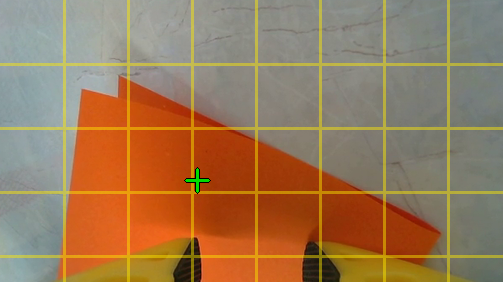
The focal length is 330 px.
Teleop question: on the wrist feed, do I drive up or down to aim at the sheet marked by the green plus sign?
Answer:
up
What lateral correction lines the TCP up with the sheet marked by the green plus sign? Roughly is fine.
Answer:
2 cm left
